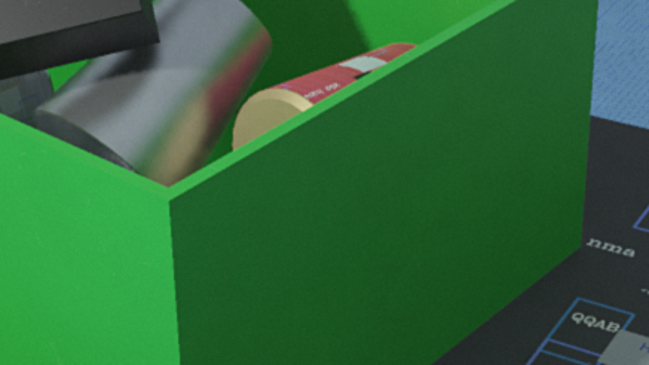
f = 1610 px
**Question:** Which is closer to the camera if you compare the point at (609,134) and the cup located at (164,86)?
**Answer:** The cup located at (164,86).

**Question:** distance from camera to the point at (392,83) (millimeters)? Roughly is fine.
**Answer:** 676mm.

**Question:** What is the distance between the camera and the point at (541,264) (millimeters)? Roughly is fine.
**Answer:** 839mm.

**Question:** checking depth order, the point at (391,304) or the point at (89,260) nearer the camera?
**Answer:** The point at (89,260).

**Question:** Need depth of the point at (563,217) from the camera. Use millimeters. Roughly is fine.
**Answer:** 842mm.

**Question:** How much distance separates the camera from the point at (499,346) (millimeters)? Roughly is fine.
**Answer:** 792mm.

